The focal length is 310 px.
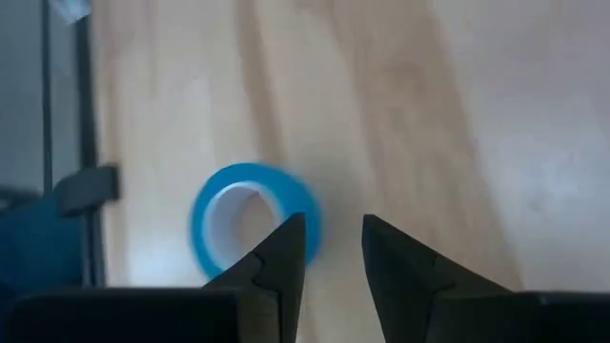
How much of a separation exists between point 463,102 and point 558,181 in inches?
1.82

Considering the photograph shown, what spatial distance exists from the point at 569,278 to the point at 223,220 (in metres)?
0.140

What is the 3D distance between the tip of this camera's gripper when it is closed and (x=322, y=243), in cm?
4.1

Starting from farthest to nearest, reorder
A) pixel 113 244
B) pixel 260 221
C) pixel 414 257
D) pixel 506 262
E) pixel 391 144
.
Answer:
pixel 113 244 → pixel 260 221 → pixel 391 144 → pixel 506 262 → pixel 414 257

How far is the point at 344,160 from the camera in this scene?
149mm

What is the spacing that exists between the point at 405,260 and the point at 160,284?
16.3 cm

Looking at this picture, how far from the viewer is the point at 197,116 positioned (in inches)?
7.32

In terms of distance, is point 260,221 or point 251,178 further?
point 260,221

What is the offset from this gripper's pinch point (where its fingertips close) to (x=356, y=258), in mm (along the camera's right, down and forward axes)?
(13, 20, 32)

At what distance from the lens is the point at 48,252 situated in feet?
0.730

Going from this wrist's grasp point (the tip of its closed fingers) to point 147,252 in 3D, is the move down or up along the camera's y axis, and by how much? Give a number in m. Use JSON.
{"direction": "down", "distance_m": 0.030}

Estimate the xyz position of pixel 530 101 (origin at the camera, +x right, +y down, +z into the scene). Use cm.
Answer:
(8.9, -2.9, 12.3)

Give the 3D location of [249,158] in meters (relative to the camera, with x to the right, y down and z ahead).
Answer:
(-0.031, -0.008, 0.169)

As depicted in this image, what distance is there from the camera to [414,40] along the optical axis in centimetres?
14.3

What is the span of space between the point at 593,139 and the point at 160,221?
0.212m

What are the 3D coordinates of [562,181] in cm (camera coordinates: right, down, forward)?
(9.7, 0.3, 11.6)

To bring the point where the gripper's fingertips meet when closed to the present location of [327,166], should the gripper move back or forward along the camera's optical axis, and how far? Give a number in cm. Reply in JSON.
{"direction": "forward", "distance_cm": 4.3}

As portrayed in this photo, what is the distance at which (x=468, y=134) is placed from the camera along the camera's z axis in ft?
0.426

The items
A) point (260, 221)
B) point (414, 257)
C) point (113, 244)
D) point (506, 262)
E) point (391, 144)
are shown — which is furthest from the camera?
point (113, 244)

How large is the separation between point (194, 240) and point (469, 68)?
0.475 ft

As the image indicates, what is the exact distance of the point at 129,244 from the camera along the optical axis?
0.641 ft

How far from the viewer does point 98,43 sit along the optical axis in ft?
0.757

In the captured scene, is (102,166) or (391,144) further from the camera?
(102,166)

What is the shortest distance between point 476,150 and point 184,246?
158mm

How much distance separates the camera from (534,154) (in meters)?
0.120

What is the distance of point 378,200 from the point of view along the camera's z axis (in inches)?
5.53

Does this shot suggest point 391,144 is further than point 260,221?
No
